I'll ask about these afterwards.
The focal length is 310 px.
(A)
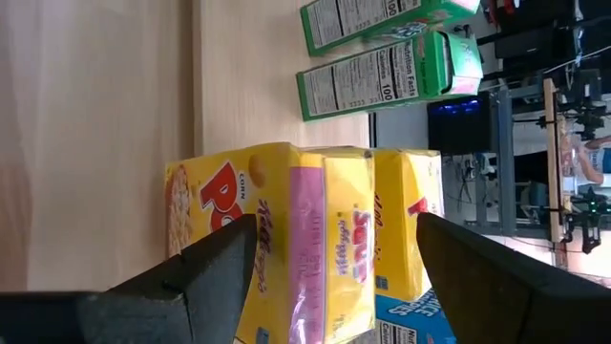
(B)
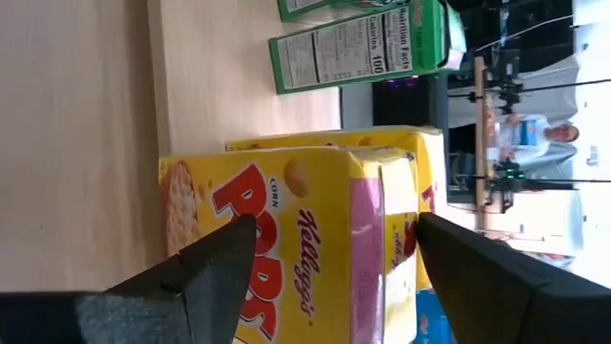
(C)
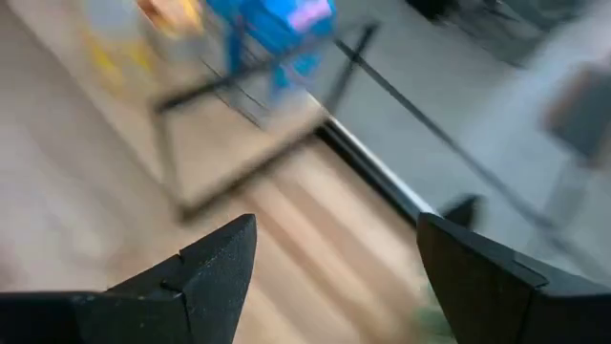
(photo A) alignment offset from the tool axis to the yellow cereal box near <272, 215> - Left 24 millimetres, then up 5 millimetres
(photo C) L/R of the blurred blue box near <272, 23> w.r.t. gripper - Left
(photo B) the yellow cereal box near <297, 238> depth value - 99 millimetres
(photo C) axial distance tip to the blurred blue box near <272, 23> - 164 millimetres
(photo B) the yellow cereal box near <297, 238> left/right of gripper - Left
